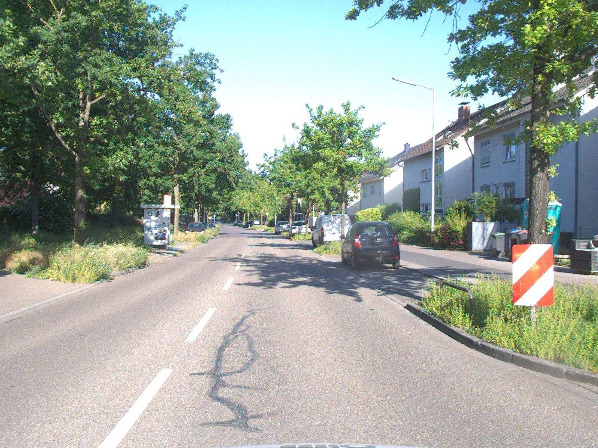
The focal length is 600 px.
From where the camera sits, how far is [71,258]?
16.9m

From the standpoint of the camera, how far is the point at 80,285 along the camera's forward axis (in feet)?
49.1

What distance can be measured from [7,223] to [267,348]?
1711 inches

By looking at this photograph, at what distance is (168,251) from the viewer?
104 ft

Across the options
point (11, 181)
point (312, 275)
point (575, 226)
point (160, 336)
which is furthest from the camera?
point (11, 181)

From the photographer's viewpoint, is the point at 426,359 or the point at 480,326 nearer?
the point at 426,359

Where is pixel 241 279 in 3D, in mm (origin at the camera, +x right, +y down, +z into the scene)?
(-1532, 1407, 15990)

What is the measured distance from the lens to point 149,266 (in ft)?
71.6

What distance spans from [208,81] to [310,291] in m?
10.3

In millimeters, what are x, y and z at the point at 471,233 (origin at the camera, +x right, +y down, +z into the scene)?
(8047, 421, 28166)

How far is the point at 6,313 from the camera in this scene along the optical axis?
1035 centimetres

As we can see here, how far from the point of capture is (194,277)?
658 inches

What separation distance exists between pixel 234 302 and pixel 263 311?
128 cm

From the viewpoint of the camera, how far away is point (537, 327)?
7373 mm

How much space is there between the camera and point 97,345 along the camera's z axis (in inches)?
297

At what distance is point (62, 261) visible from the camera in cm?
1673

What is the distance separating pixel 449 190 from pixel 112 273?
35.3 metres

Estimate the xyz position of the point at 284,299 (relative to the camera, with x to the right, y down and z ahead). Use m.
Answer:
(-0.28, 1.43, 11.94)

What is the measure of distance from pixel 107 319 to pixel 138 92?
1235 centimetres

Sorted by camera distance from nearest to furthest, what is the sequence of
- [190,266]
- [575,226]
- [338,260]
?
[190,266], [338,260], [575,226]

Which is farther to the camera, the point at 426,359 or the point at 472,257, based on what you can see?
the point at 472,257

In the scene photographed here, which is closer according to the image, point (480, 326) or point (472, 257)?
point (480, 326)

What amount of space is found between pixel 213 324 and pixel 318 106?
76.1ft
